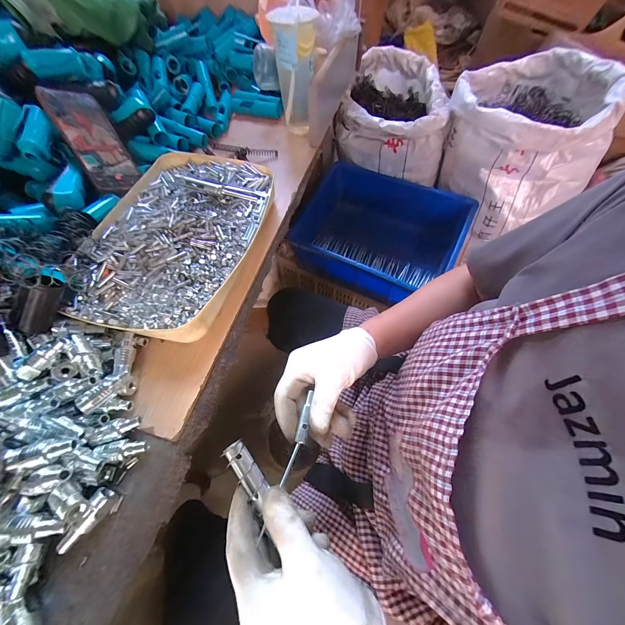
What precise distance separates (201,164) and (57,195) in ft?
0.72

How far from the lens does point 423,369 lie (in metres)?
0.25

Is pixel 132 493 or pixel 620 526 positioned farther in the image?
pixel 132 493

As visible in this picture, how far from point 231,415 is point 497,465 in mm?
842

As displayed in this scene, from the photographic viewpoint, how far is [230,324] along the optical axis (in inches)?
14.29

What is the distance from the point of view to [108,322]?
31.7 centimetres

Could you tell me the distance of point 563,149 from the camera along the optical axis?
54.7cm

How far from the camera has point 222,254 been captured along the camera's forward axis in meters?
0.37

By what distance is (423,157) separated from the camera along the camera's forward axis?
74.6 centimetres

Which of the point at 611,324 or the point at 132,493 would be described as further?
the point at 132,493

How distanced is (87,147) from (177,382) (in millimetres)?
396

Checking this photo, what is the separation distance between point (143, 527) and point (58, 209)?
0.42 meters

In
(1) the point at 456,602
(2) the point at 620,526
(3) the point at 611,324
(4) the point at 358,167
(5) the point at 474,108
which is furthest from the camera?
(4) the point at 358,167

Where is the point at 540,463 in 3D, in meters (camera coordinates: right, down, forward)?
(0.140, 0.092, 0.163)

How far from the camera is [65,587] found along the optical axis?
0.24 metres

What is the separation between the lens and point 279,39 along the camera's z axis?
0.47m

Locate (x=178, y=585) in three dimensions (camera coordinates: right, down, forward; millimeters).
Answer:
(-269, 549, 535)

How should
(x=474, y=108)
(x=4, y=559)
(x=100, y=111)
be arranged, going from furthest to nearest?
1. (x=474, y=108)
2. (x=100, y=111)
3. (x=4, y=559)

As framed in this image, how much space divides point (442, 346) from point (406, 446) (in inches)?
3.85

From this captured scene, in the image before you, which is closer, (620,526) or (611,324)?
(620,526)

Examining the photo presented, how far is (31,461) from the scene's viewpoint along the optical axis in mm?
243

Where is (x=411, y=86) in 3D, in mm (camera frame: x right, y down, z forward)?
(363, -832, 981)

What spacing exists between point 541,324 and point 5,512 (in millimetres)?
474
